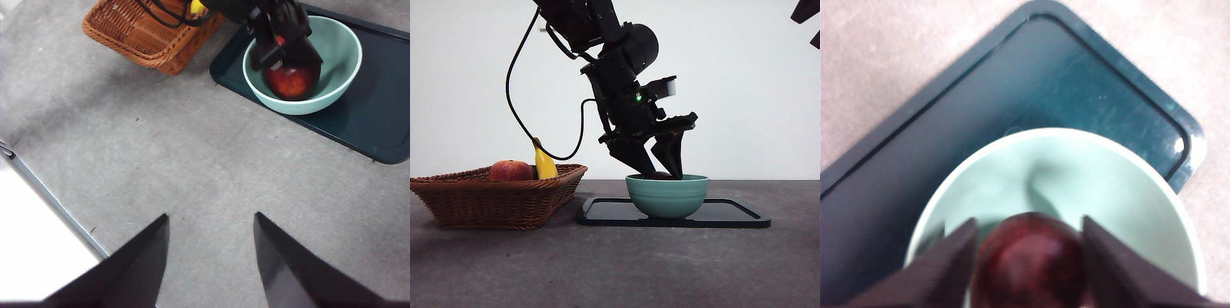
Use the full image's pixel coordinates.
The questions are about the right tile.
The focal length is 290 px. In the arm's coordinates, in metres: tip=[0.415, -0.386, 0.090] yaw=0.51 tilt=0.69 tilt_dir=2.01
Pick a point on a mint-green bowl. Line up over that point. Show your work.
Mint-green bowl: pixel (1108, 180)
Where the gripper would land: (1032, 224)
Gap right in the image ≈ 0.038 m
Gap up in the image ≈ 0.022 m
Image right, in the arm's axes = (cos(yaw), sin(yaw)) = (cos(0.51), sin(0.51)) = (0.873, 0.488)
Image up, in the arm's axes = (-sin(yaw), cos(yaw)) = (-0.488, 0.873)
Move = gap right × image right + gap up × image up = 0.038 × (0.873, 0.488) + 0.022 × (-0.488, 0.873) = (0.022, 0.038) m
New position = tip + move = (0.415, -0.386) + (0.022, 0.038) = (0.437, -0.348) m
Length of the move = √(0.022² + 0.038²) = 0.044 m
Already lined up (within 0.02 m)? 0.044 ≥ 0.02, so no
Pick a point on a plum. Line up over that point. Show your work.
Plum: pixel (1031, 263)
Where the gripper would land: (1032, 224)
Gap right in the image ≈ -0.001 m
Gap up in the image ≈ -0.014 m
Image right, in the arm's axes = (cos(yaw), sin(yaw)) = (cos(0.51), sin(0.51)) = (0.873, 0.488)
Image up, in the arm's axes = (-sin(yaw), cos(yaw)) = (-0.488, 0.873)
Move = gap right × image right + gap up × image up = -0.001 × (0.873, 0.488) + (-0.014) × (-0.488, 0.873) = (0.006, -0.013) m
New position = tip + move = (0.415, -0.386) + (0.006, -0.013) = (0.421, -0.399) m
Length of the move = √(0.006² + (-0.013)²) = 0.014 m
Already lined up (within 0.02 m)? 0.014 < 0.02, so yes
